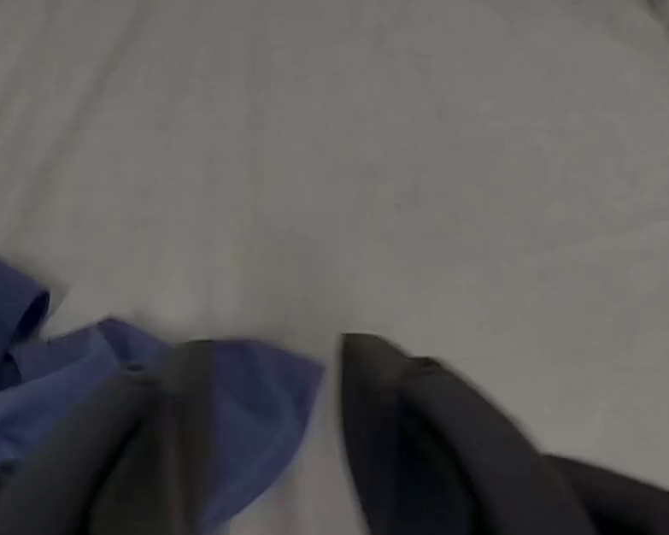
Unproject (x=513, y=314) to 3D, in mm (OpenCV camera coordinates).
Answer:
(99, 30, 265)

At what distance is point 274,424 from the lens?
0.675 feet

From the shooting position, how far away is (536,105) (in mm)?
395

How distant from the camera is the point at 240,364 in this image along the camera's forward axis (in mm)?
222

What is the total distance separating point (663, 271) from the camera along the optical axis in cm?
28.6

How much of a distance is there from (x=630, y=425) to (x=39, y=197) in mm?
376

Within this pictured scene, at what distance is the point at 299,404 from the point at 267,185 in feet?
0.504

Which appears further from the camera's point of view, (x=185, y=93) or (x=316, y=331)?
(x=185, y=93)

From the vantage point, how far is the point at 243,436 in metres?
0.199

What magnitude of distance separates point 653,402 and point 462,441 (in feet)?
0.741

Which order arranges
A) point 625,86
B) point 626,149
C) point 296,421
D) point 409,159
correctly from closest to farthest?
point 296,421, point 409,159, point 626,149, point 625,86

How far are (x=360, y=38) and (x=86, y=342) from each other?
1.279 feet

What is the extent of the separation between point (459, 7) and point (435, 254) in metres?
0.405

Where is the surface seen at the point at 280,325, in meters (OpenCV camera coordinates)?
(-0.027, 0.030, 0.251)

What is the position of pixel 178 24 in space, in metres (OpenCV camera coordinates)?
(-0.170, -0.260, 0.462)

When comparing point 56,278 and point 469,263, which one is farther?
point 469,263

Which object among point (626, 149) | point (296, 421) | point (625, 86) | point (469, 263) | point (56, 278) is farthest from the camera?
point (625, 86)

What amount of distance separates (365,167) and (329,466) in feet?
0.656

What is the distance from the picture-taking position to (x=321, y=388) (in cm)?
22.8

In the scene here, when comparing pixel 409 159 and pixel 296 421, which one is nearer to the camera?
pixel 296 421

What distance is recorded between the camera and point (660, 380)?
240mm

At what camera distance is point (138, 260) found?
0.869 feet

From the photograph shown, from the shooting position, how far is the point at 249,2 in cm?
50.9
